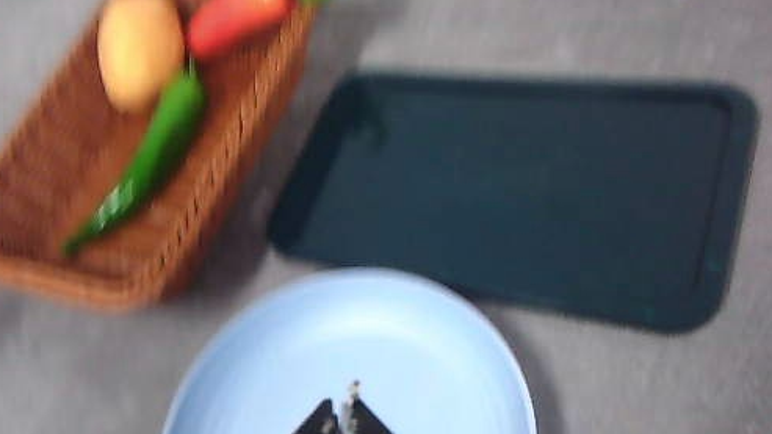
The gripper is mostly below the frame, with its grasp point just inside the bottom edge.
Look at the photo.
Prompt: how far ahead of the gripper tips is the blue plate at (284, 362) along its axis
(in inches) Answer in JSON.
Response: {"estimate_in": 10.1}

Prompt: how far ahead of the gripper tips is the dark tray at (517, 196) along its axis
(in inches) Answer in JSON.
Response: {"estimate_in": 11.5}

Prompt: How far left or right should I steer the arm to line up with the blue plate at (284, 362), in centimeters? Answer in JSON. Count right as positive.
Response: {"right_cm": -3.3}

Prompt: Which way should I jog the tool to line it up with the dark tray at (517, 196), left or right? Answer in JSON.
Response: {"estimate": "right"}

